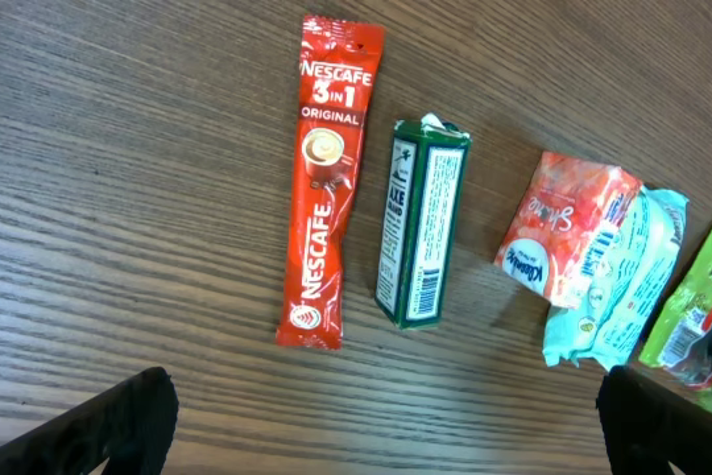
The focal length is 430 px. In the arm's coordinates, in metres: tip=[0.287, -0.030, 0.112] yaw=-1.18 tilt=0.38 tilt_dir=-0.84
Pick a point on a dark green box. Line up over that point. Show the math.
Dark green box: at (418, 224)
Going straight down, the gripper lands at: (299, 234)
Error right in the picture ≈ 0.049 m
Error up in the picture ≈ 0.007 m
Picture right, in the arm's axes = (cos(yaw), sin(yaw)) = (cos(-1.18), sin(-1.18)) = (0.381, -0.925)
Picture up, in the arm's axes = (-sin(yaw), cos(yaw)) = (0.925, 0.381)
Move = error right × picture right + error up × picture up = 0.049 × (0.381, -0.925) + 0.007 × (0.925, 0.381) = (0.025, -0.043) m
New position = tip + move = (0.287, -0.030) + (0.025, -0.043) = (0.312, -0.073) m
Distance to move = √(0.025² + (-0.043)²) = 0.050 m
Lined up to begin with (within 0.02 m)? 0.050 ≥ 0.02, so no
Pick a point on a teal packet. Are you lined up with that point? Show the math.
Teal packet: at (620, 289)
Going straight down, the gripper lands at: (299, 234)
Error right in the picture ≈ 0.186 m
Error up in the picture ≈ -0.047 m
Picture right, in the arm's axes = (cos(yaw), sin(yaw)) = (cos(-1.18), sin(-1.18)) = (0.381, -0.925)
Picture up, in the arm's axes = (-sin(yaw), cos(yaw)) = (0.925, 0.381)
Move = error right × picture right + error up × picture up = 0.186 × (0.381, -0.925) + (-0.047) × (0.925, 0.381) = (0.027, -0.190) m
New position = tip + move = (0.287, -0.030) + (0.027, -0.190) = (0.314, -0.220) m
Distance to move = √(0.027² + (-0.190)²) = 0.192 m
Lined up (within 0.02 m)? 0.192 ≥ 0.02, so no
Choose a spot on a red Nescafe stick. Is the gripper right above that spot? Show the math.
Red Nescafe stick: at (325, 185)
Going straight down, the gripper lands at: (299, 234)
Error right in the picture ≈ 0.012 m
Error up in the picture ≈ 0.022 m
Picture right, in the arm's axes = (cos(yaw), sin(yaw)) = (cos(-1.18), sin(-1.18)) = (0.381, -0.925)
Picture up, in the arm's axes = (-sin(yaw), cos(yaw)) = (0.925, 0.381)
Move = error right × picture right + error up × picture up = 0.012 × (0.381, -0.925) + 0.022 × (0.925, 0.381) = (0.025, -0.003) m
New position = tip + move = (0.287, -0.030) + (0.025, -0.003) = (0.312, -0.033) m
Distance to move = √(0.025² + (-0.003)²) = 0.025 m
Lined up (within 0.02 m)? 0.025 ≥ 0.02, so no
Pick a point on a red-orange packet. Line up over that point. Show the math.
Red-orange packet: at (567, 231)
Going straight down, the gripper lands at: (299, 234)
Error right in the picture ≈ 0.128 m
Error up in the picture ≈ -0.002 m
Picture right, in the arm's axes = (cos(yaw), sin(yaw)) = (cos(-1.18), sin(-1.18)) = (0.381, -0.925)
Picture up, in the arm's axes = (-sin(yaw), cos(yaw)) = (0.925, 0.381)
Move = error right × picture right + error up × picture up = 0.128 × (0.381, -0.925) + (-0.002) × (0.925, 0.381) = (0.047, -0.119) m
New position = tip + move = (0.287, -0.030) + (0.047, -0.119) = (0.334, -0.149) m
Distance to move = √(0.047² + (-0.119)²) = 0.128 m
Lined up to begin with (within 0.02 m)? 0.128 ≥ 0.02, so no
